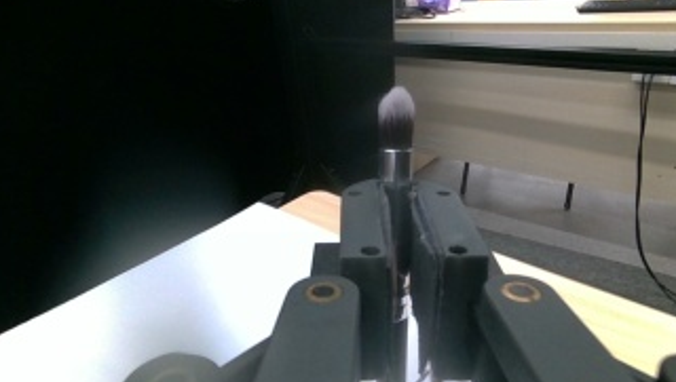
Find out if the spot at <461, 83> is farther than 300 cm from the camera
no
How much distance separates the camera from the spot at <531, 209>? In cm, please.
174.3 cm, roughly.
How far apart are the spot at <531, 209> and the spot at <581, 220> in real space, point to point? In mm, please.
Around 183 mm, point to point.
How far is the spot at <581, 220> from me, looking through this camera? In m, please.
The spot at <581, 220> sits about 1.635 m away.
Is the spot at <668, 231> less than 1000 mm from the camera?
no
